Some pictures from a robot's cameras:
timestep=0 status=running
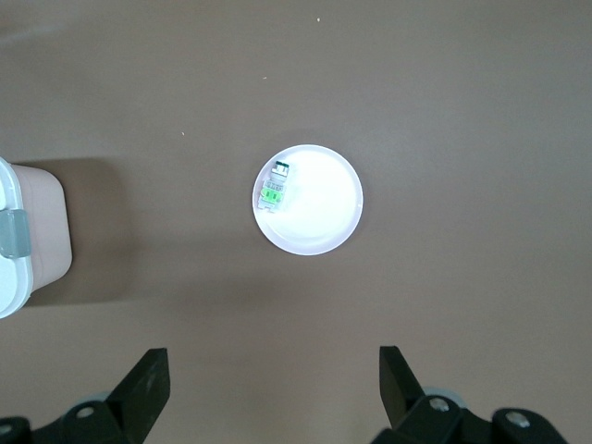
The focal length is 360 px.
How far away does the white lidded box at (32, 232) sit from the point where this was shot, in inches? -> 20 inches
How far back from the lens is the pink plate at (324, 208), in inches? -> 24 inches
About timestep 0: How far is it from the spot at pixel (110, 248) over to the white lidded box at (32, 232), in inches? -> 5 inches
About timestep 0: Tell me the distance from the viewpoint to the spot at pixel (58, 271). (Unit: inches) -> 23 inches
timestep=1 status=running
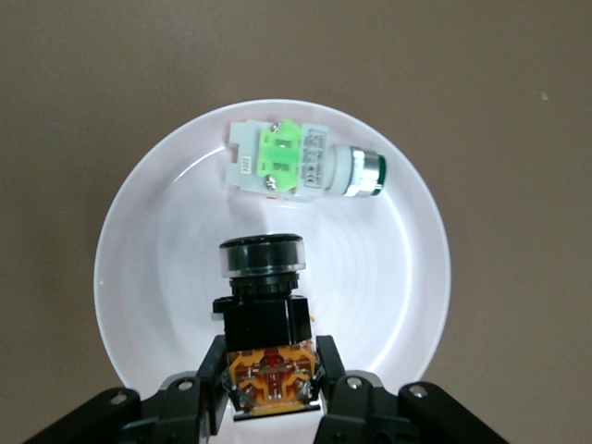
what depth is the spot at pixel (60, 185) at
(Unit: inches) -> 7 inches
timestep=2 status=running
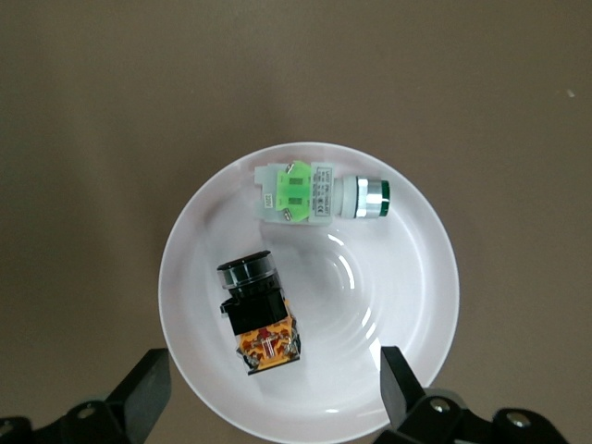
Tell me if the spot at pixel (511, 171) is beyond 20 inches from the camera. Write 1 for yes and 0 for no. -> 0
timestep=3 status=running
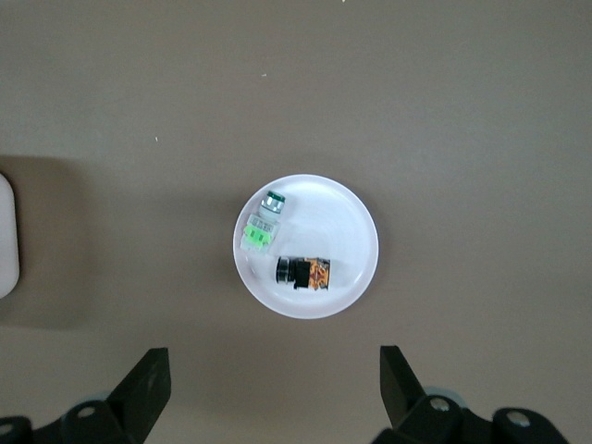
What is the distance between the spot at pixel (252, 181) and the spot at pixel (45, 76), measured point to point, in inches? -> 13 inches
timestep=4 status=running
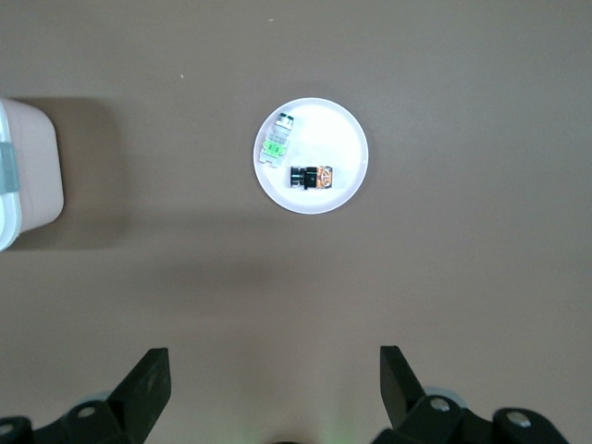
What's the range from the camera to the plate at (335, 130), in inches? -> 23 inches
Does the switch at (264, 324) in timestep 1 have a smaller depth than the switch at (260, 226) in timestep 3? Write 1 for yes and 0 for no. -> 1
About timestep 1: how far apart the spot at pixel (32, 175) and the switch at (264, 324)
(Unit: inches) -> 6 inches
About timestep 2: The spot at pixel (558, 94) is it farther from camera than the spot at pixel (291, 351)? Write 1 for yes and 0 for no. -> 1
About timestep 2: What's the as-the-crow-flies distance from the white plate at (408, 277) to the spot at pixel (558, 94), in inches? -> 6 inches
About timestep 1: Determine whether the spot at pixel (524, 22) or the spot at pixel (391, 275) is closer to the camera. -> the spot at pixel (391, 275)
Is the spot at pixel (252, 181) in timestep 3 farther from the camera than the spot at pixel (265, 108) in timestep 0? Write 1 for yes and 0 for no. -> 0
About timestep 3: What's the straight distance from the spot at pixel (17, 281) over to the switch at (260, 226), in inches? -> 15 inches
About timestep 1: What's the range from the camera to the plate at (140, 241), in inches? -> 7 inches
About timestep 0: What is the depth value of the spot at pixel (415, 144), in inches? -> 24 inches
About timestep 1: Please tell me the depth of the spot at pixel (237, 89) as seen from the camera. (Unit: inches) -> 8 inches
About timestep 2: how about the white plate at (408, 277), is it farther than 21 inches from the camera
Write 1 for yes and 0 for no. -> 0
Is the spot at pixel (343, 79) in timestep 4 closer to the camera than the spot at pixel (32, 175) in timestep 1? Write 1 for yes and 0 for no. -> 0
